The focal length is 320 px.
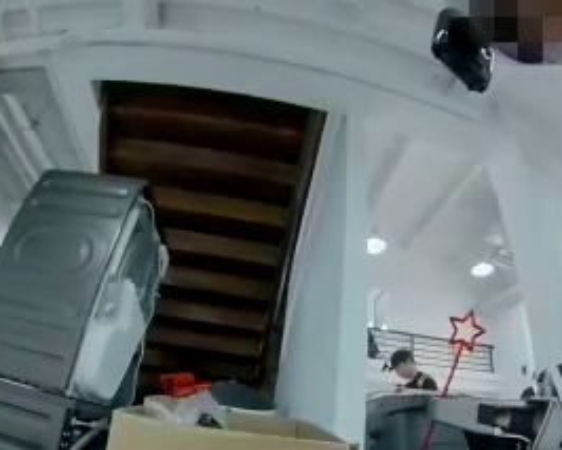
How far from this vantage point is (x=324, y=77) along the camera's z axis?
5.020 feet

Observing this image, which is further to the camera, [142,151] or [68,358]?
[142,151]

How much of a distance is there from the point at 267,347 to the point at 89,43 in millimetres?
2251

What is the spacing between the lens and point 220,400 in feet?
4.534

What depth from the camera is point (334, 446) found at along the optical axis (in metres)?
0.546

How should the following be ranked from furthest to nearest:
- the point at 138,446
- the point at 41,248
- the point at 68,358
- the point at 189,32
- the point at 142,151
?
the point at 142,151, the point at 189,32, the point at 41,248, the point at 68,358, the point at 138,446

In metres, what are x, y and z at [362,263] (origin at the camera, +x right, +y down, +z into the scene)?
(0.297, 0.134, 1.138)

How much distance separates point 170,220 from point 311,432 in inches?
65.74

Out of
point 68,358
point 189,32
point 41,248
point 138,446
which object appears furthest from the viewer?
point 189,32

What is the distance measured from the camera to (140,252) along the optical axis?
1.290m

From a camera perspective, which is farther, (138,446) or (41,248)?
(41,248)

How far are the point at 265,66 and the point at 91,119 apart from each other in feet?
3.682

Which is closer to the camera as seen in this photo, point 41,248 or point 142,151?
point 41,248

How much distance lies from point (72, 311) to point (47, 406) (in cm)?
31.0

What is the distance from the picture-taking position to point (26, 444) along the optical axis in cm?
66.8

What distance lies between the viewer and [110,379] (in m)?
0.968

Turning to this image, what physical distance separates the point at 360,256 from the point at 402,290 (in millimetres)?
4394

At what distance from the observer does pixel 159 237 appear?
59.81 inches

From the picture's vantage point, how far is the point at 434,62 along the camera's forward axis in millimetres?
1592

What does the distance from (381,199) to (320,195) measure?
6.833 ft

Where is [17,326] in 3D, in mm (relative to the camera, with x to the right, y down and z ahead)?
(-881, 286, 873)

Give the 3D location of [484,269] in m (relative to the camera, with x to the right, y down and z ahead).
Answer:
(3.106, 0.566, 4.292)

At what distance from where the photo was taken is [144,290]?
1.357 meters
